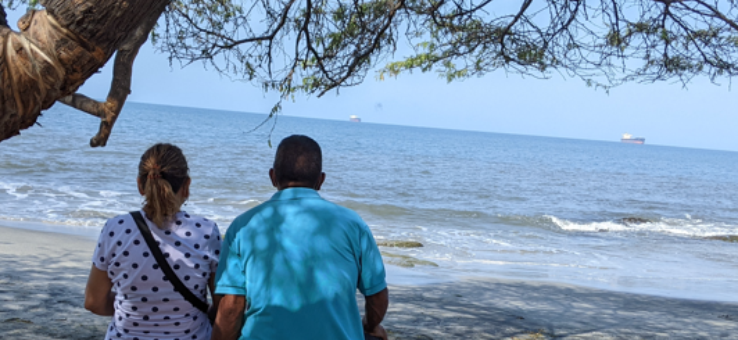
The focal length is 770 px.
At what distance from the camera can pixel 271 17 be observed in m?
6.59

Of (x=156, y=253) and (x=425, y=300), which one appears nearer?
(x=156, y=253)

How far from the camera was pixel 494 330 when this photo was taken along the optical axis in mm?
6398

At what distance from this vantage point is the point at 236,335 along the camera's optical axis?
9.00 feet

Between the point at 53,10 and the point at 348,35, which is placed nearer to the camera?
the point at 53,10

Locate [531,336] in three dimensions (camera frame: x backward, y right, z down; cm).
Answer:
(-626, 131, 134)

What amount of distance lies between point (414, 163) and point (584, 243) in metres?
27.3

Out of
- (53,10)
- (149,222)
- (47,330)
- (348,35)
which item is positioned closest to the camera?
(53,10)

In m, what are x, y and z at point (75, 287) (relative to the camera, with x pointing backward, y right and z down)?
(-6.94, -2.68, 1.08)

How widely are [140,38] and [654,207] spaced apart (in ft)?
87.2

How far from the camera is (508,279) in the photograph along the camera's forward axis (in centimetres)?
1038

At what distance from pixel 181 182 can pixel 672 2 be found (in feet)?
15.4

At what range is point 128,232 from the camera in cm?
278

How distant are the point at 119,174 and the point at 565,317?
1805 cm

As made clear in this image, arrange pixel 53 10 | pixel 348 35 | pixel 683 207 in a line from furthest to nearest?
1. pixel 683 207
2. pixel 348 35
3. pixel 53 10

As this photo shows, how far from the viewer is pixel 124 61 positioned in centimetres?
475

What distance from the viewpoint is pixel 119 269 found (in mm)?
2803

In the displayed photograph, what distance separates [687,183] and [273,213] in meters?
46.8

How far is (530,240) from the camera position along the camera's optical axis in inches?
643

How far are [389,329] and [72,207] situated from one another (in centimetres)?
1105

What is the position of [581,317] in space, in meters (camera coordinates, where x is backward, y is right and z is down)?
(-7.61, 2.07, 1.43)

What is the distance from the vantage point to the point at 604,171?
52576mm

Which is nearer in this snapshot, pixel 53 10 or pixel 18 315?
pixel 53 10
